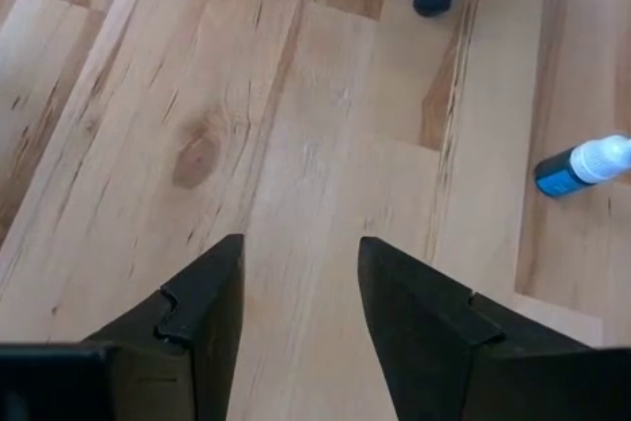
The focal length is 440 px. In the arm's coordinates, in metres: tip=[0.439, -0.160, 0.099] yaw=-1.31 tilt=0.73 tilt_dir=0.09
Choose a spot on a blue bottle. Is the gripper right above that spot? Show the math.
Blue bottle: pixel (587, 167)
Going straight down, the gripper lands at: (266, 297)
Gap right in the picture ≈ 0.133 m
Gap up in the picture ≈ 0.052 m
Picture right, in the arm's axes = (cos(yaw), sin(yaw)) = (cos(-1.31), sin(-1.31)) = (0.258, -0.966)
Picture up, in the arm's axes = (-sin(yaw), cos(yaw)) = (0.966, 0.258)
Move = gap right × picture right + gap up × picture up = 0.133 × (0.258, -0.966) + 0.052 × (0.966, 0.258) = (0.085, -0.115) m
New position = tip + move = (0.439, -0.160) + (0.085, -0.115) = (0.524, -0.275) m
Length of the move = √(0.085² + (-0.115)²) = 0.143 m
Lined up (within 0.02 m)? 0.143 ≥ 0.02, so no
